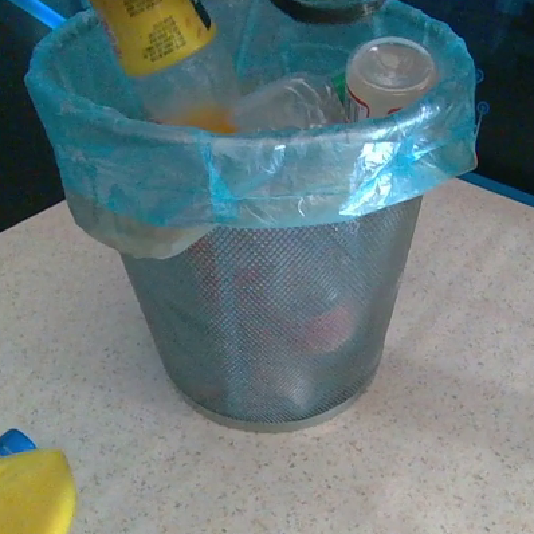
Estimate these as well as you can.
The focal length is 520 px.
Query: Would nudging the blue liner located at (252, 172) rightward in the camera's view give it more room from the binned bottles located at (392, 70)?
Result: no
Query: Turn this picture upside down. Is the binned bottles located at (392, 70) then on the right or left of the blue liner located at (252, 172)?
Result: left
